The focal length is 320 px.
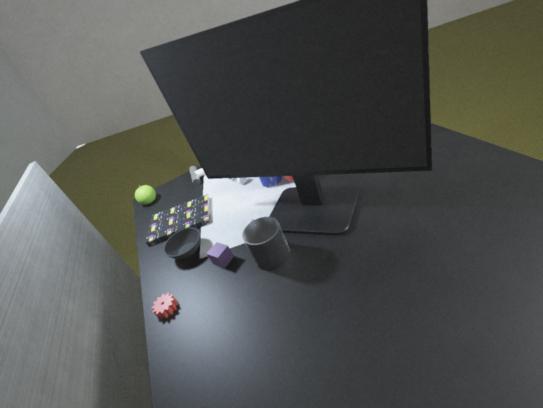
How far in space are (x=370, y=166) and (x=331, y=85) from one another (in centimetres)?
19.0

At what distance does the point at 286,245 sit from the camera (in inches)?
28.60

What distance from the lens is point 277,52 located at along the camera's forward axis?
0.592 m

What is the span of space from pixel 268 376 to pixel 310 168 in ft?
1.413

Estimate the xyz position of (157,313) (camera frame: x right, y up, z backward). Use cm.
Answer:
(-24.9, -23.8, -71.0)

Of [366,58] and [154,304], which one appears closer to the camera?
[366,58]

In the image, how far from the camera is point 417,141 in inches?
23.90

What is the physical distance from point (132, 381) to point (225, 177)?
630mm

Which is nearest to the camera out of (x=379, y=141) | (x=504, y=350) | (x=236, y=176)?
(x=504, y=350)

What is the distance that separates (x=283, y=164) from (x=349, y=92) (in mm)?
236

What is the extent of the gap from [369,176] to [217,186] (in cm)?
49.4

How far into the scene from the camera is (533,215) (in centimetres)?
62.1

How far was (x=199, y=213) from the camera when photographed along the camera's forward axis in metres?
0.968

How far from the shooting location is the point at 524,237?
0.592m

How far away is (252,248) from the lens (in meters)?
0.693

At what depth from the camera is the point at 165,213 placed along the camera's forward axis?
103.1cm

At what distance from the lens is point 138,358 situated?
1.018 m

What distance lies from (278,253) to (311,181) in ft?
0.648

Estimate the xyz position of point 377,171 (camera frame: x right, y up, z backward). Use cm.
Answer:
(22.2, 6.9, -68.4)

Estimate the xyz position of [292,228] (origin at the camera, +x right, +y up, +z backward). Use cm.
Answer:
(5.2, -6.1, -79.3)

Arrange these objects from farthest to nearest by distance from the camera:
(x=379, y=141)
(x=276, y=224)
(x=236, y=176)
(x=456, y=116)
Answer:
1. (x=456, y=116)
2. (x=236, y=176)
3. (x=276, y=224)
4. (x=379, y=141)

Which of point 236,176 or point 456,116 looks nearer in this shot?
point 236,176
